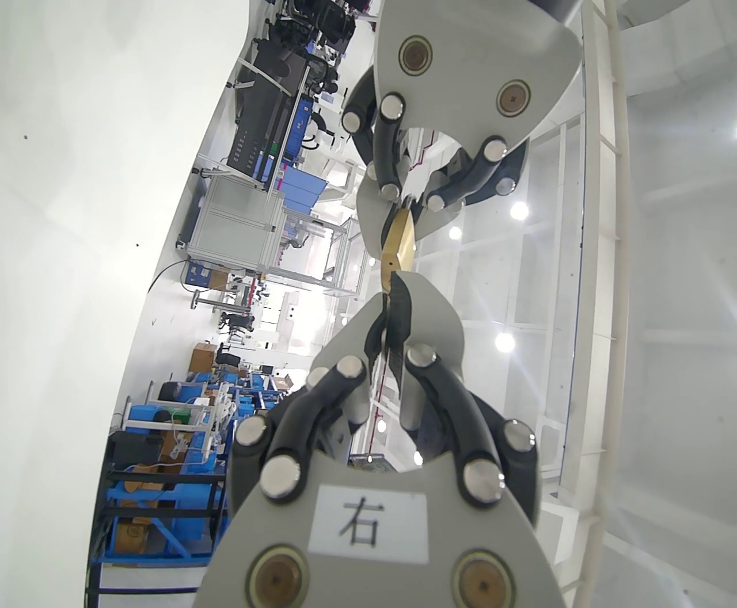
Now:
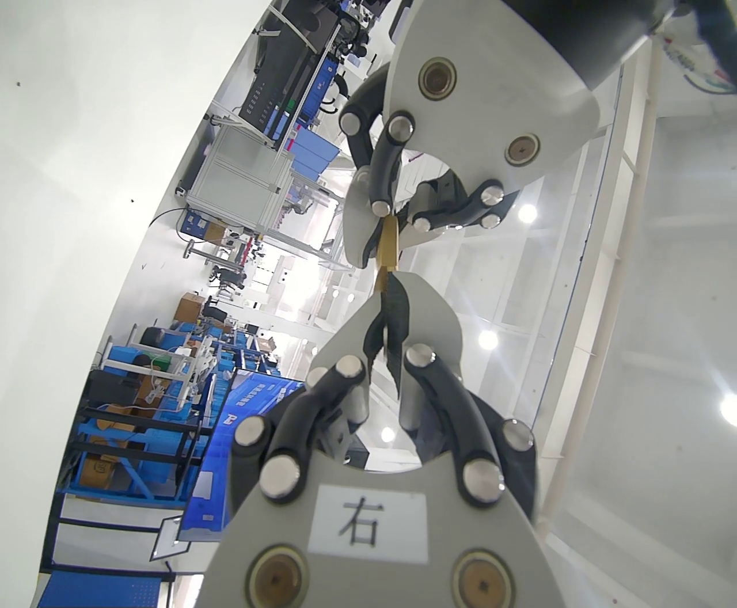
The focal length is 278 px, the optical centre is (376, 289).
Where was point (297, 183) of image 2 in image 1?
[291, 219]
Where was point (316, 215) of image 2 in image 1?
[314, 246]
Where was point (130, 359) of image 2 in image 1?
[150, 416]
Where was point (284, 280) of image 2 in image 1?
[291, 316]
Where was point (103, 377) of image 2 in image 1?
[126, 438]
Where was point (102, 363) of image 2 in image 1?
[123, 424]
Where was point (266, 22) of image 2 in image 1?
[240, 75]
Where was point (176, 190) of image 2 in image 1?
[176, 244]
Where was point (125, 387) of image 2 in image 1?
[148, 445]
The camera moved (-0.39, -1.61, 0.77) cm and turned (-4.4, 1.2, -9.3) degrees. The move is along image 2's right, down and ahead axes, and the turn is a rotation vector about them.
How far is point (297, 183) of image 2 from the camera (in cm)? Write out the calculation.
Match in image 1: (291, 219)
Lens distortion: small
Corrected for the turn = (291, 219) rotated by (4.4, -1.2, 9.3) degrees = (297, 182)
Shift in y = 182 - 183 = -1 px, too small to triangulate
Depth by eye: about 289.9 cm
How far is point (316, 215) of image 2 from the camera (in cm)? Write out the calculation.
Match in image 1: (314, 246)
Lens distortion: small
Corrected for the turn = (314, 246) rotated by (4.4, -1.2, 9.3) degrees = (317, 213)
Shift in y = 213 - 215 = -2 px, too small to triangulate
Depth by eye: about 315.8 cm
